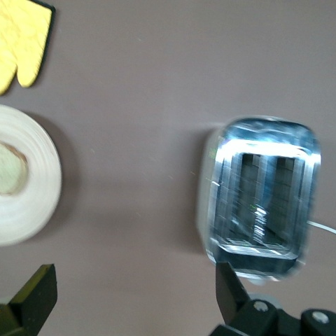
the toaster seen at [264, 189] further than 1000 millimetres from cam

no

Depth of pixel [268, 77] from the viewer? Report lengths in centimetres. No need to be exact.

58 centimetres

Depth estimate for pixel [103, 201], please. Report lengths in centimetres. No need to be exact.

60 centimetres

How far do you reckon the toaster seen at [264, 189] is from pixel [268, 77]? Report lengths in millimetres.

284 millimetres

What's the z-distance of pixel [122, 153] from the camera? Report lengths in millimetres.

595 millimetres

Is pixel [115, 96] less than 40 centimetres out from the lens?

no

